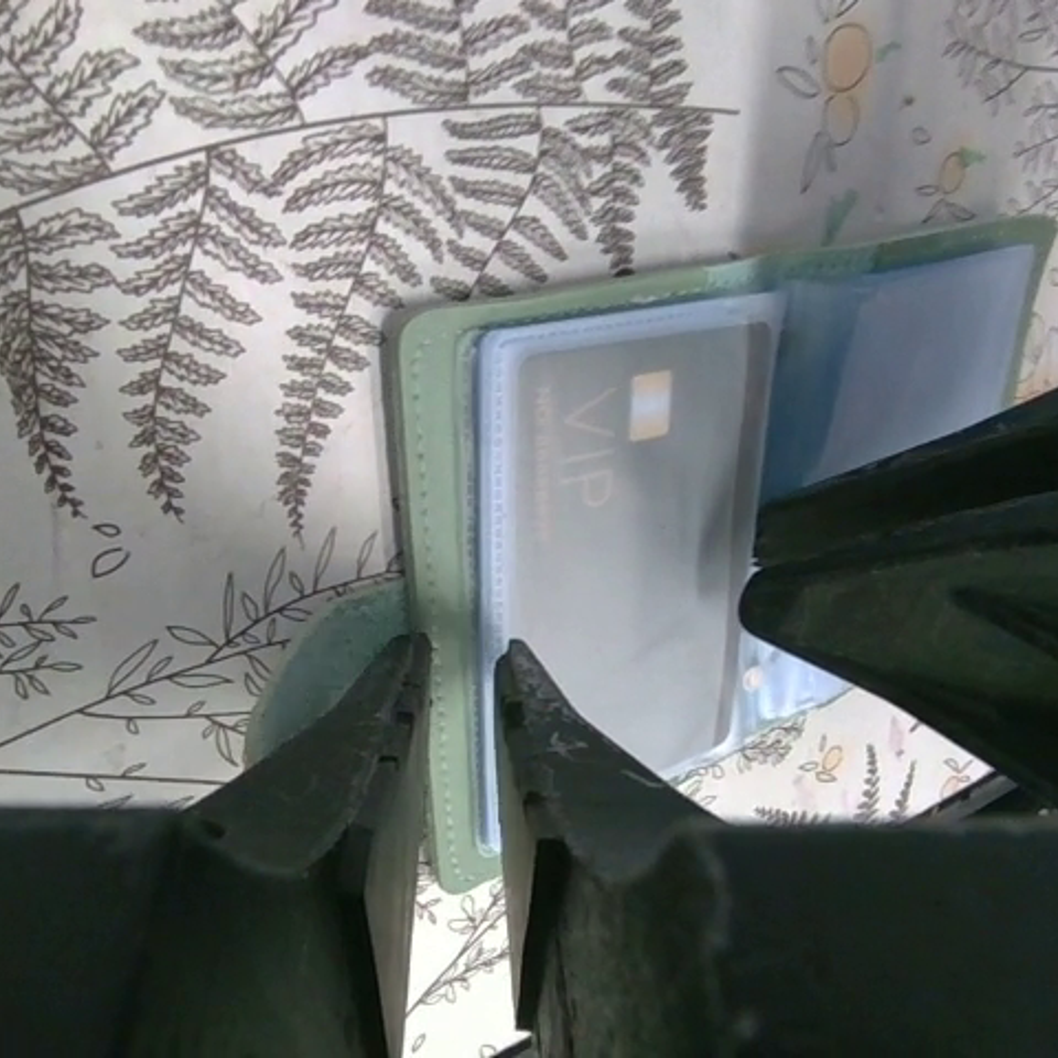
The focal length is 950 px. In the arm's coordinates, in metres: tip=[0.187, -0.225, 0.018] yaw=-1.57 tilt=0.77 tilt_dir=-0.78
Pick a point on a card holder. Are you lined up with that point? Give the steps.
Card holder: at (435, 452)
Where the gripper would land if it went straight down: (442, 647)
Offset right in the image ≈ -0.001 m
Offset up in the image ≈ 0.032 m
Image right, in the arm's axes = (cos(yaw), sin(yaw)) = (cos(-1.57), sin(-1.57)) = (0.001, -1.000)
Image up, in the arm's axes = (-sin(yaw), cos(yaw)) = (1.000, 0.001)
Move = offset right * image right + offset up * image up = -0.001 * (0.001, -1.000) + 0.032 * (1.000, 0.001) = (0.032, 0.001) m
New position = tip + move = (0.187, -0.225) + (0.032, 0.001) = (0.219, -0.224) m
Length of the move = sqrt(0.032^2 + 0.001^2) = 0.032 m
Lined up (within 0.02 m)? 0.032 >= 0.02, so no
